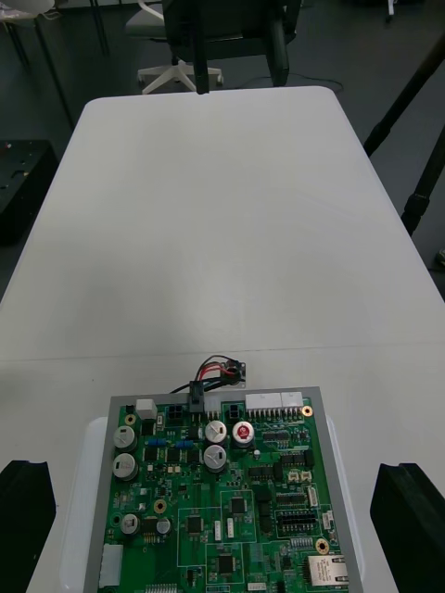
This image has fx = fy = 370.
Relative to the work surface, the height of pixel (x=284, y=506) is 0.142 m.
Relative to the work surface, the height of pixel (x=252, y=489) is 0.142 m.
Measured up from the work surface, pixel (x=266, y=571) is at 0.141 m.
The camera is 0.464 m above the work surface.
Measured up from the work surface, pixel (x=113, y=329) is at 0.000 m.
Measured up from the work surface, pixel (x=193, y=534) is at 0.141 m.
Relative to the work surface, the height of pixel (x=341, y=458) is 0.000 m.
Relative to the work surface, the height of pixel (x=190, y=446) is 0.146 m.
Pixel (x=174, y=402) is 0.147 m above the work surface.
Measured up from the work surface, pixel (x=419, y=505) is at 0.372 m.
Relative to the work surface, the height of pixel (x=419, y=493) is 0.370 m.
